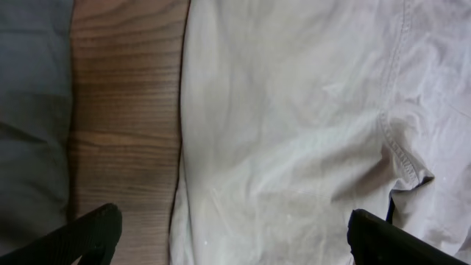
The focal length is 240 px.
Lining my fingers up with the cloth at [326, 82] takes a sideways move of 100mm right.
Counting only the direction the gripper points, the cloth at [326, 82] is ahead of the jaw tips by 194mm.
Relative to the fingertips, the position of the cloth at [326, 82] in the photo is higher.
